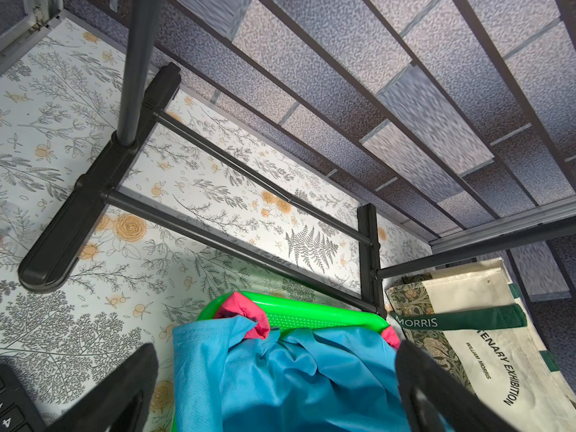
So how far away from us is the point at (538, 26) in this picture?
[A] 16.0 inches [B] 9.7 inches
A
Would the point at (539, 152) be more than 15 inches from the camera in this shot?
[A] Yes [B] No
A
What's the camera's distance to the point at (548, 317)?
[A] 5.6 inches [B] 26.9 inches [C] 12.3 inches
B
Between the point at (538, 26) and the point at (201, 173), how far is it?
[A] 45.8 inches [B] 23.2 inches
B
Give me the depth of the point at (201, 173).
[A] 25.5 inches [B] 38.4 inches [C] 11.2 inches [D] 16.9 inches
D
